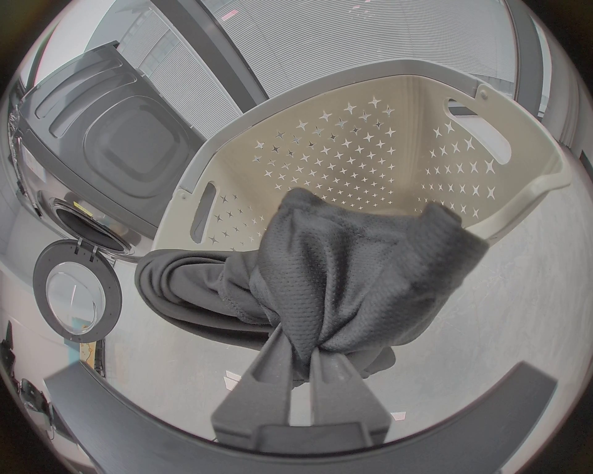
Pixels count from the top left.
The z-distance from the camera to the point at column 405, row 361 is 9.5 inches.
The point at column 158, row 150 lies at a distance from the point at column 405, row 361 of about 30.0 inches.
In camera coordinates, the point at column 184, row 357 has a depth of 18.6 inches.
